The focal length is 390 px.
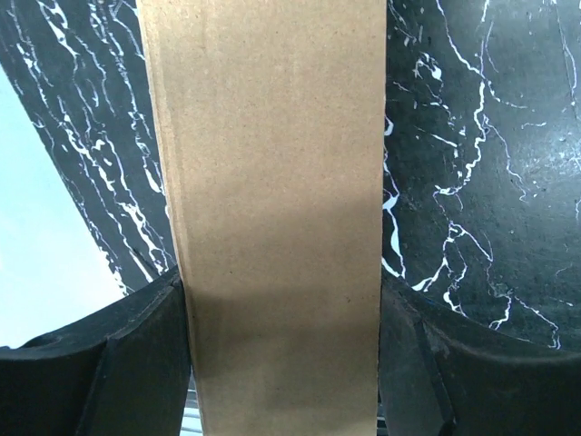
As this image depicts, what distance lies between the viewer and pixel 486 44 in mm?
236

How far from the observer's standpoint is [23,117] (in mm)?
466

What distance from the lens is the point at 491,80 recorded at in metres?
0.242

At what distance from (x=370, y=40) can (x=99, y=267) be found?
505mm

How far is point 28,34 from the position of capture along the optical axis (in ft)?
1.337

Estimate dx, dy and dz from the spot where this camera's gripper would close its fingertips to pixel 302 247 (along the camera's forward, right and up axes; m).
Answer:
(-0.031, 0.006, 0.010)

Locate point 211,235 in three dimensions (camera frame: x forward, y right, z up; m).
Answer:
(0.117, -0.023, -0.005)

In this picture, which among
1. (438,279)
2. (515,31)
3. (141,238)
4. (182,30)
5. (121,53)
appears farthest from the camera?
(141,238)

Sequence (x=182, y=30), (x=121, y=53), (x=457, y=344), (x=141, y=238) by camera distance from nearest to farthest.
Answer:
(x=457, y=344) < (x=182, y=30) < (x=121, y=53) < (x=141, y=238)

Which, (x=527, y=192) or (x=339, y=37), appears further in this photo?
(x=527, y=192)

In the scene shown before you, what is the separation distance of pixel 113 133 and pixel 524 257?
15.39 inches

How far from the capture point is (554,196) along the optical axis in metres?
0.252

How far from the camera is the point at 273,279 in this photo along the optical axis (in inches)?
4.75

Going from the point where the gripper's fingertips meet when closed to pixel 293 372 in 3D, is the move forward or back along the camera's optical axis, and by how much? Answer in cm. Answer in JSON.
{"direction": "back", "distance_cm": 1.9}

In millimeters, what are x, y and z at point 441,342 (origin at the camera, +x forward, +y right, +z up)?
(76, 29, -24)

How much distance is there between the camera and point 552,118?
0.236 metres

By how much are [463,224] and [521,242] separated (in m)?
0.039

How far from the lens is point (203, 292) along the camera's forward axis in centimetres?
12.2

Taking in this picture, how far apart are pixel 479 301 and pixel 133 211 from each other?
1.180 feet

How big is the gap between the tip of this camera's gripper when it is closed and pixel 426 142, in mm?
173

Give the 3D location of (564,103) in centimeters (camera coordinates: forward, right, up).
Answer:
(23.0, 16.2, 6.8)

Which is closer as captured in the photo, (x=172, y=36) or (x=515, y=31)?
(x=172, y=36)

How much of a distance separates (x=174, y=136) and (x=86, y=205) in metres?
0.427

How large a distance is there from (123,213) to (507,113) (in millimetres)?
395

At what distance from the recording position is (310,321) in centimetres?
12.4

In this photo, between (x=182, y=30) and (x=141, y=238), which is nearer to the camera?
(x=182, y=30)

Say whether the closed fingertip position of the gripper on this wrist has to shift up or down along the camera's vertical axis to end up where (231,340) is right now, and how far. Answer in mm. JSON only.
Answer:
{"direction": "down", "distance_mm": 20}
